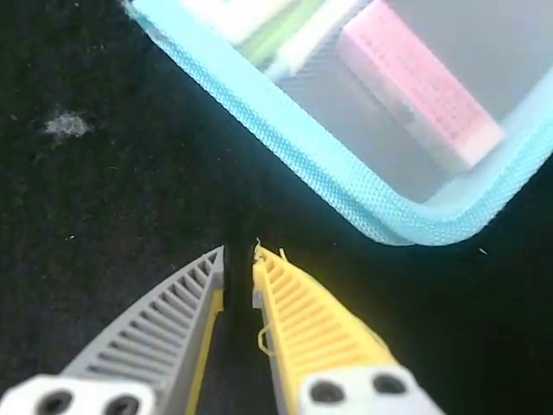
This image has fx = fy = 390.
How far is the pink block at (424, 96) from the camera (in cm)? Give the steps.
Real span ≈ 6.5 cm
Edge pixels: (352, 20), (482, 158)
Span in pixels = √((482 - 352)² + (158 - 20)²) = 190 px
Distance = focal length × real span / span in pixels = 390 × 6.5 / 190 = 13.3 cm
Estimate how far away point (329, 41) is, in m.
0.146
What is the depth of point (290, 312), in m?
0.103
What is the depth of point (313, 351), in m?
0.089
